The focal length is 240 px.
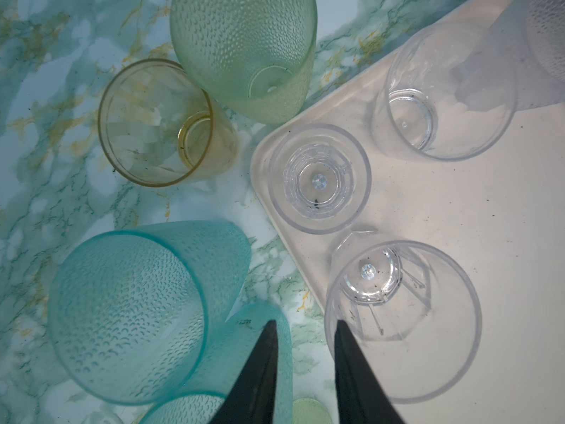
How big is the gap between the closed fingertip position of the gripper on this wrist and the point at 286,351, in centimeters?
10.0

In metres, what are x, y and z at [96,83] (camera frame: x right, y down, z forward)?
(-0.177, -0.116, 0.239)

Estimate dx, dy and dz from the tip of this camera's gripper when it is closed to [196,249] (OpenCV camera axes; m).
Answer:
(-0.052, -0.027, 0.032)

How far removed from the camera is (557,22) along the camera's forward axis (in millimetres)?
108

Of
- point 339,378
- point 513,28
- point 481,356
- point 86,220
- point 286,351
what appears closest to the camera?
point 339,378

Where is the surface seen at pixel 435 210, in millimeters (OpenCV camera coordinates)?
(138, -1, 201)

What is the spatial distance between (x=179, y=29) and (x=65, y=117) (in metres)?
0.20

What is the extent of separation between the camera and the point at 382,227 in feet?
0.69

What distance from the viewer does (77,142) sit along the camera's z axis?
9.72 inches

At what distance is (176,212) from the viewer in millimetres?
239

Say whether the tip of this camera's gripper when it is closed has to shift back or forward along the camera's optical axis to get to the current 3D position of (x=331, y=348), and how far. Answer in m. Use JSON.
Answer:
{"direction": "forward", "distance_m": 0.037}

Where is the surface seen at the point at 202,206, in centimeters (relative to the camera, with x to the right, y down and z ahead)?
(-7.4, -0.6, 23.4)

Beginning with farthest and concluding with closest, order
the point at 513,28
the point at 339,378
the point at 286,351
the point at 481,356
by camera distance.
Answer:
the point at 481,356, the point at 286,351, the point at 513,28, the point at 339,378

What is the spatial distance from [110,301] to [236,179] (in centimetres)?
12.4

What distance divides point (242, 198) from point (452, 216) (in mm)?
191

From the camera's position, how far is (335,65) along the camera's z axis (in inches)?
8.05

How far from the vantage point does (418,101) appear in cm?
19.3

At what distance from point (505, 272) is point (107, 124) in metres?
0.33

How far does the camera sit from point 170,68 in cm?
15.4

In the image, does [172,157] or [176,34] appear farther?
[172,157]

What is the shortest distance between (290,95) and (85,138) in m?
0.22

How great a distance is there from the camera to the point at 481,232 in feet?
0.64

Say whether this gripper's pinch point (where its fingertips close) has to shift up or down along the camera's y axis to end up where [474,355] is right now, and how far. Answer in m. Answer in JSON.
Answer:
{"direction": "down", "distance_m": 0.026}

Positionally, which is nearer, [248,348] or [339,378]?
[339,378]

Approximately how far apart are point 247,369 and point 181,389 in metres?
0.07

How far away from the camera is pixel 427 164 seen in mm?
198

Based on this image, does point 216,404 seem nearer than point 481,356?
Yes
